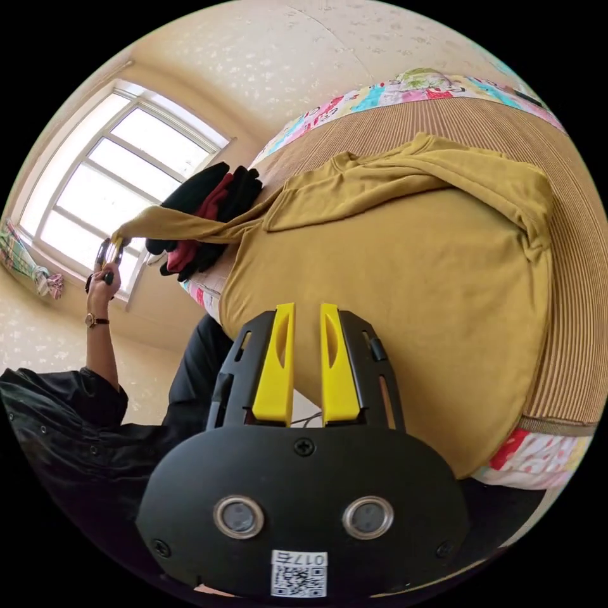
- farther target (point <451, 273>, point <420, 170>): point <420, 170>
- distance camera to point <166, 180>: 1154 millimetres
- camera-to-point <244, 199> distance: 555 millimetres
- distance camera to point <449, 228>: 130 millimetres
